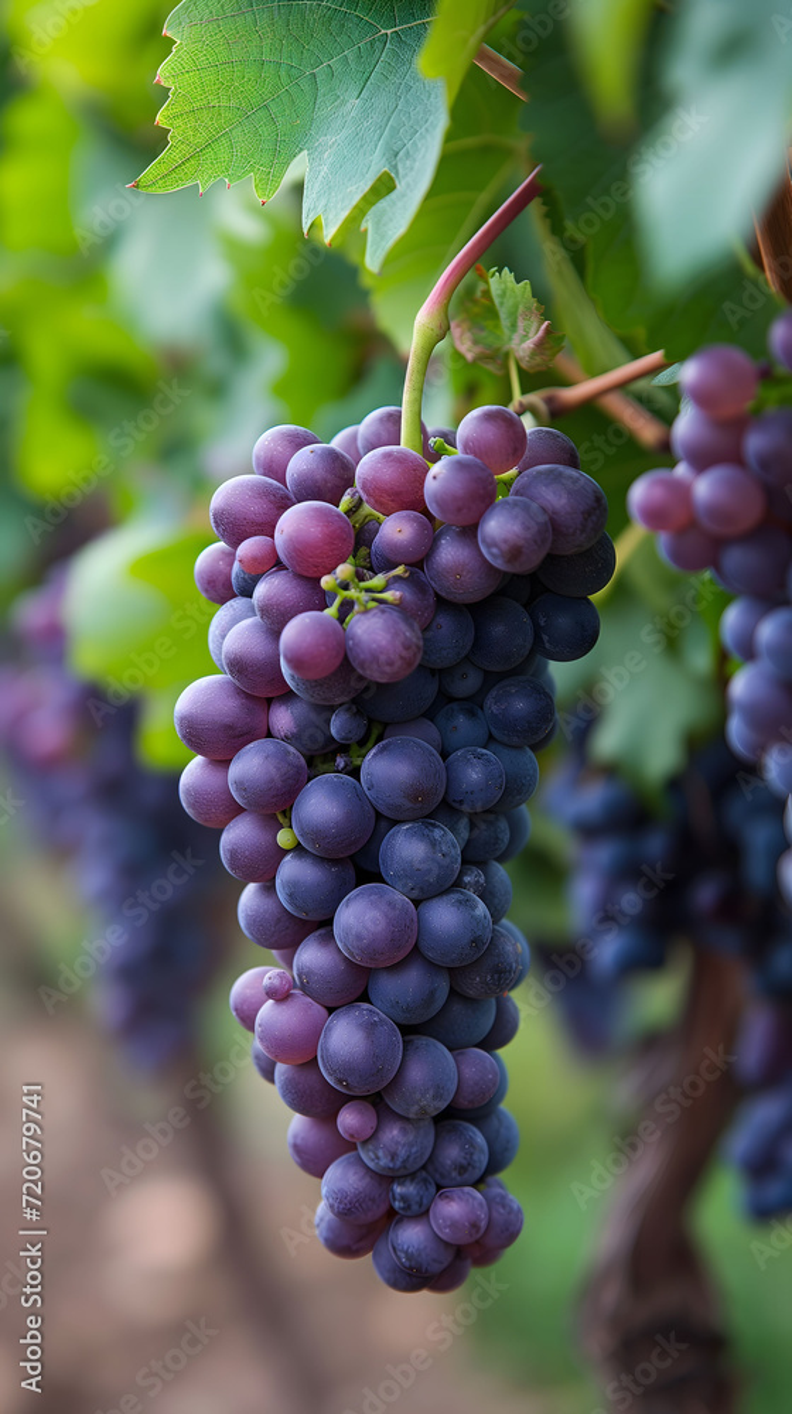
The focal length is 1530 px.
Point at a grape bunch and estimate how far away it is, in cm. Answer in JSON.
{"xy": [388, 796], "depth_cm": 29.1}
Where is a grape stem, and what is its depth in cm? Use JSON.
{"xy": [441, 300], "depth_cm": 29.8}
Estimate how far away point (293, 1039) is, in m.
0.297
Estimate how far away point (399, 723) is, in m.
0.303
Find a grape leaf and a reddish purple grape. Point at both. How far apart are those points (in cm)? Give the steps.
Grape leaf: at (505, 325), depth ≈ 32.8 cm
Reddish purple grape: at (218, 717), depth ≈ 30.1 cm
Difference across the image ≈ 10.2 cm
Depth difference = 32.8 − 30.1 = 2.7 cm
Straight-line distance = √(difference across the image² + depth difference²) = √(10.2² + 2.7²) = 10.6 cm
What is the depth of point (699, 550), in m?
0.295
